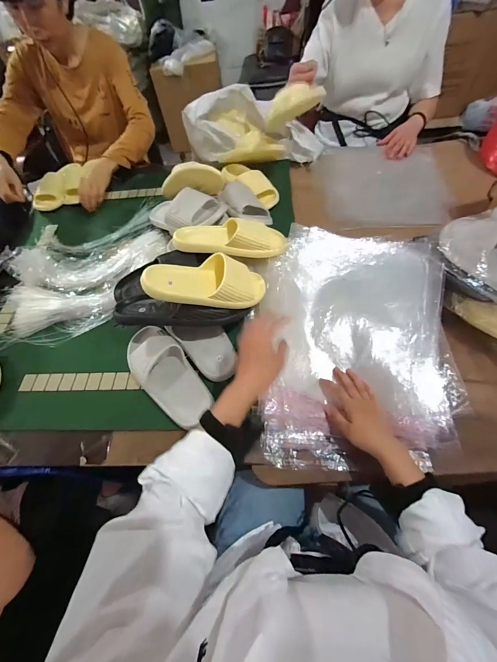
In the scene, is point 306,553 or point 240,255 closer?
point 306,553

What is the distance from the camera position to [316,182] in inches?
39.01

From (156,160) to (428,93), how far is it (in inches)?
38.78

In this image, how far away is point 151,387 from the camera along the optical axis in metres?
0.578

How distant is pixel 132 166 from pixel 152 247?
1.176 ft

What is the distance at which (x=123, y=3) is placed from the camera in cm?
165.6

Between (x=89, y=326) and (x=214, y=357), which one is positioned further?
(x=89, y=326)

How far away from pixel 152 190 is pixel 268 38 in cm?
144.1

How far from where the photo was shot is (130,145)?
87.3 centimetres

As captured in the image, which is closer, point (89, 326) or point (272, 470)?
point (272, 470)

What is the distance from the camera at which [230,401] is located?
0.422m

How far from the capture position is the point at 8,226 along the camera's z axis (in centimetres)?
85.3

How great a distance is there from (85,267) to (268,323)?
1.804 ft

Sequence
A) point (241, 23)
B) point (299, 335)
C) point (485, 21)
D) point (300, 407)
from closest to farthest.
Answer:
point (300, 407) → point (299, 335) → point (485, 21) → point (241, 23)

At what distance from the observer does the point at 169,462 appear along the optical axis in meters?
0.378

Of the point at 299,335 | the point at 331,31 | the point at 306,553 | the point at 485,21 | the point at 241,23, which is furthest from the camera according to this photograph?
the point at 241,23

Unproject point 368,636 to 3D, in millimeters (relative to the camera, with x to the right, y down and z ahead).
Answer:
(94, 239, 227)

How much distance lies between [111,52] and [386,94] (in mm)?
849

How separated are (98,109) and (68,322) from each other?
734 millimetres

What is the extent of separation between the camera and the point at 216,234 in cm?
65.3

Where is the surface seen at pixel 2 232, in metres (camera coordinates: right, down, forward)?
(-0.720, -0.288, 0.847)

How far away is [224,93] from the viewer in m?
0.885

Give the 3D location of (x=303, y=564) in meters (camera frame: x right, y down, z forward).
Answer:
(0.073, 0.305, 0.379)
